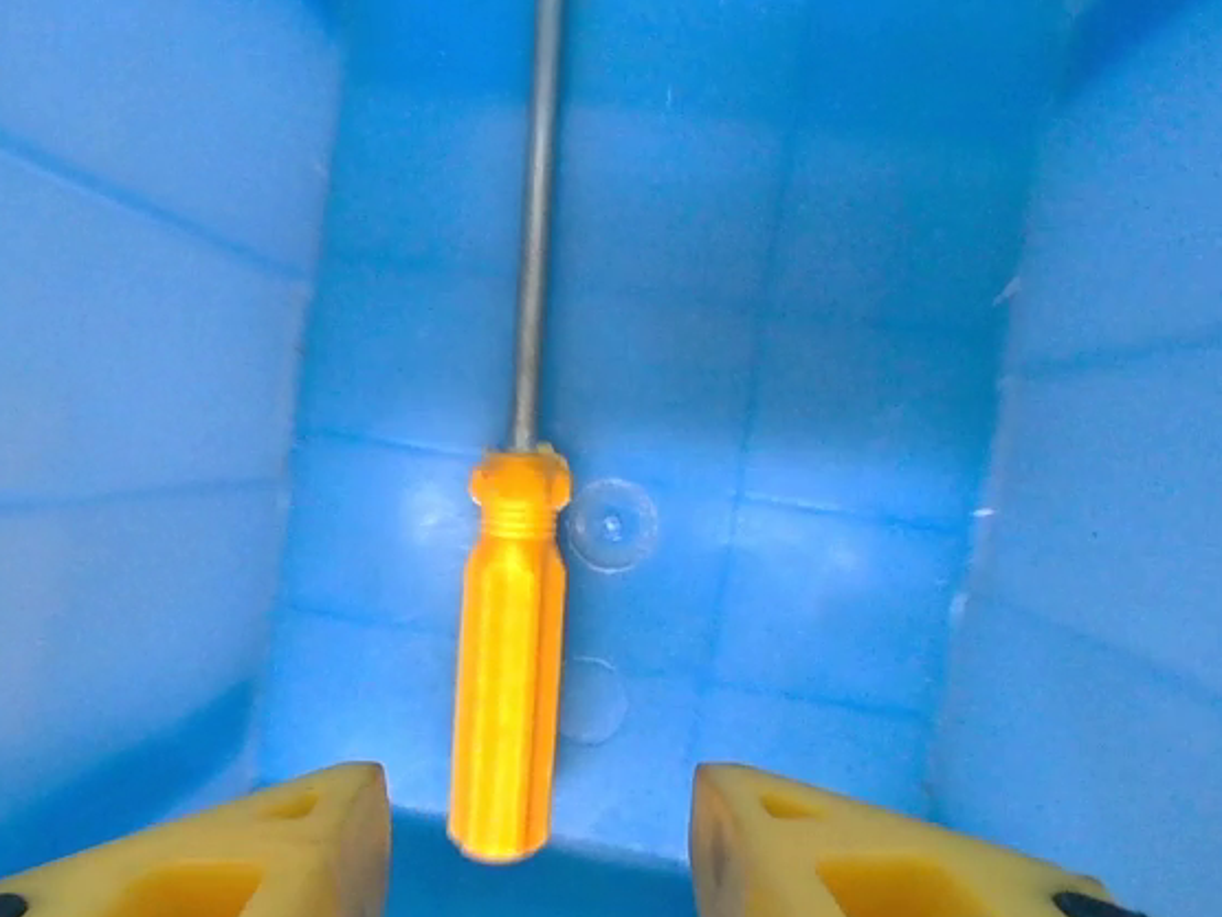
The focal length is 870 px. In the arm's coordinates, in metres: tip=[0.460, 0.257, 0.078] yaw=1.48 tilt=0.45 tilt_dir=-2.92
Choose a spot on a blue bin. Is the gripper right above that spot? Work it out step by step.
Blue bin: at (893, 381)
Going straight down, the gripper lands at: (590, 664)
Offset right in the picture ~ 0.054 m
Offset up in the picture ~ 0.051 m
Picture right, in the arm's axes = (cos(yaw), sin(yaw)) = (cos(1.48), sin(1.48)) = (0.091, 0.996)
Picture up, in the arm's axes = (-sin(yaw), cos(yaw)) = (-0.996, 0.091)
Move = offset right * picture right + offset up * picture up = 0.054 * (0.091, 0.996) + 0.051 * (-0.996, 0.091) = (-0.046, 0.058) m
Goal = tip + move = (0.460, 0.257) + (-0.046, 0.058) = (0.414, 0.315) m
Distance to move = sqrt((-0.046)**2 + 0.058**2) = 0.074 m
Lined up (within 0.02 m)? 0.074 >= 0.02, so no
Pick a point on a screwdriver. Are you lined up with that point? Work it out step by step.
Screwdriver: at (517, 581)
Going straight down, the gripper lands at: (590, 664)
Offset right in the picture ~ -0.011 m
Offset up in the picture ~ 0.017 m
Picture right, in the arm's axes = (cos(yaw), sin(yaw)) = (cos(1.48), sin(1.48)) = (0.091, 0.996)
Picture up, in the arm's axes = (-sin(yaw), cos(yaw)) = (-0.996, 0.091)
Move = offset right * picture right + offset up * picture up = -0.011 * (0.091, 0.996) + 0.017 * (-0.996, 0.091) = (-0.018, -0.009) m
Goal = tip + move = (0.460, 0.257) + (-0.018, -0.009) = (0.442, 0.248) m
Distance to move = sqrt((-0.018)**2 + (-0.009)**2) = 0.02012 m
Lined up (within 0.02 m)? 0.02012 >= 0.02, so no
